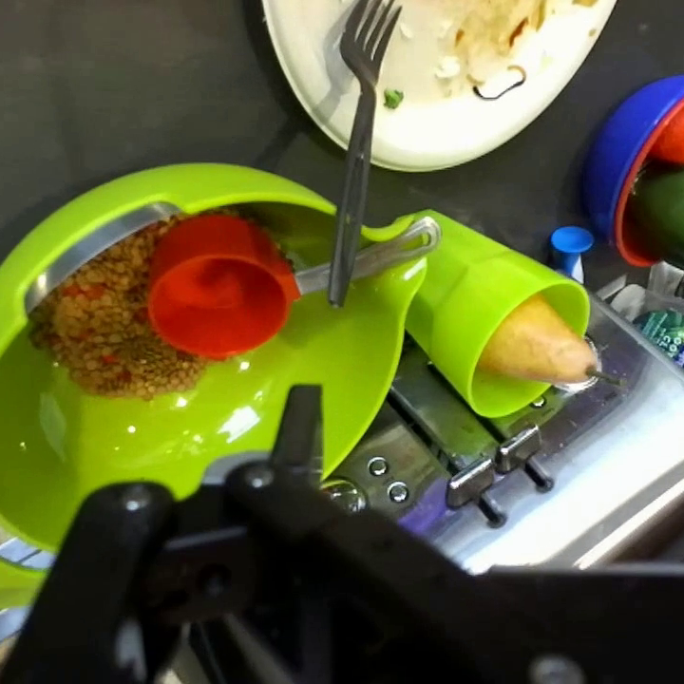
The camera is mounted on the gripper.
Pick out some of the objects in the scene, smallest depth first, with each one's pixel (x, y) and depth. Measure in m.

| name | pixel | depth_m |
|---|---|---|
| black fork | [370, 25] | 0.319 |
| red measuring cup | [220, 288] | 0.333 |
| pear | [533, 342] | 0.347 |
| green plastic cup | [473, 281] | 0.356 |
| white plate | [419, 125] | 0.370 |

